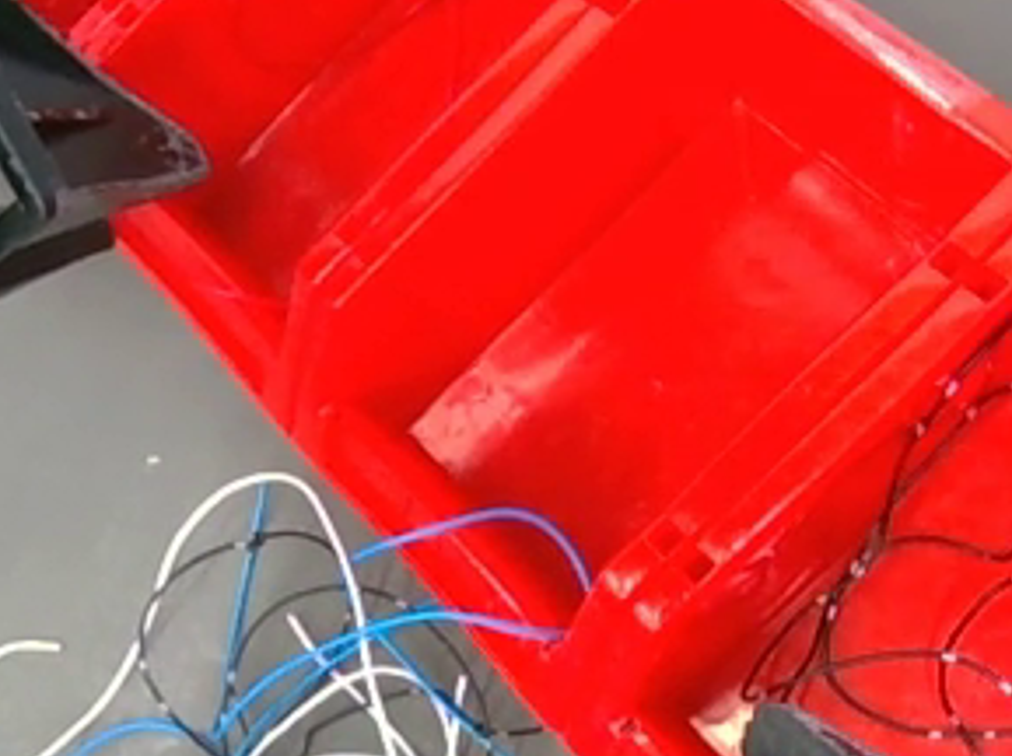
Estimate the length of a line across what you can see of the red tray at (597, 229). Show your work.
Real size ≈ 17.6 cm
Edge pixels: (455, 603), (864, 13)
Size in the image = √((864 - 455)² + (603 - 13)²) = 718 px
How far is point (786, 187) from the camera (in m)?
0.401
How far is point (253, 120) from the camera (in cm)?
47.2
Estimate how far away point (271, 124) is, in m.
0.477
